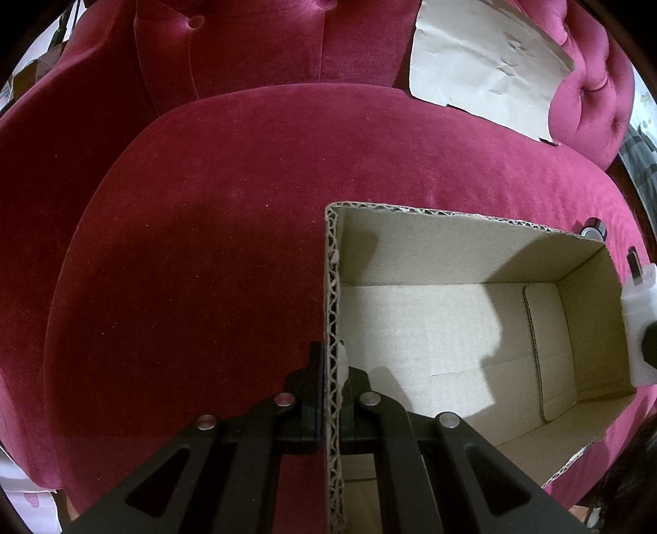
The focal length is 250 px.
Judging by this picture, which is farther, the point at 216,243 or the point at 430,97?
the point at 430,97

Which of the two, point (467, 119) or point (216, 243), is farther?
point (467, 119)

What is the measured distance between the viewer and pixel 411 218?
0.10 m

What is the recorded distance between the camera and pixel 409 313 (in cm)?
14.1

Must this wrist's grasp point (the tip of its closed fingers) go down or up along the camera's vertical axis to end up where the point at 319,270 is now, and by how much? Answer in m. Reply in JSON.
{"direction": "up", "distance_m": 0.043}

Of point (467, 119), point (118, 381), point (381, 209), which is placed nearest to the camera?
point (381, 209)

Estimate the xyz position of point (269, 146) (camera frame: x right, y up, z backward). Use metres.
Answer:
(-0.048, 0.125, -0.201)

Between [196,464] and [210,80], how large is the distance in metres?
0.43

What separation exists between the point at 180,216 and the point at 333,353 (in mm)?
166

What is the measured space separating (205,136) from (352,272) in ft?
0.72

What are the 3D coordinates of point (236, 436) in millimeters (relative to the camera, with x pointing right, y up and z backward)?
(-26, -45, -63)

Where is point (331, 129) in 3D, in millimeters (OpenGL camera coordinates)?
(8, 150, -212)

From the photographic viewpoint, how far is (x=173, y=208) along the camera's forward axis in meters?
0.17

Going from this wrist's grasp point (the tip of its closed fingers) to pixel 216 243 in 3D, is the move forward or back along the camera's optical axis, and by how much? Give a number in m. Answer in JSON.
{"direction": "forward", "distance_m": 0.028}

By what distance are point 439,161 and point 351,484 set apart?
25.7 centimetres

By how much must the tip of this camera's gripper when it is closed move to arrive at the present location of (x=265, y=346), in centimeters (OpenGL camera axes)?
(-3.1, 0.2, -0.2)

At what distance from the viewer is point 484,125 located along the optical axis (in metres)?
0.24

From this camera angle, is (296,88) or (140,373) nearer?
(140,373)

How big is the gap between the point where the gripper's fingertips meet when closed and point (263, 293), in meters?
0.05

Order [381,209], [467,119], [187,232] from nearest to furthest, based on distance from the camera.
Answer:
[381,209] < [187,232] < [467,119]

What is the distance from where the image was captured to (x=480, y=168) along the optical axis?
0.654 feet

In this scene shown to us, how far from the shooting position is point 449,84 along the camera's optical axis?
0.780 ft

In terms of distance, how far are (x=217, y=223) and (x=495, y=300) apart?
20.2 cm

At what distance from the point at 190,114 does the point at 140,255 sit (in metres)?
0.22

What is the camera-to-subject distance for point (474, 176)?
0.635 feet

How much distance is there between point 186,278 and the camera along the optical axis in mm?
148

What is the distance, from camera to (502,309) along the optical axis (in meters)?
0.14
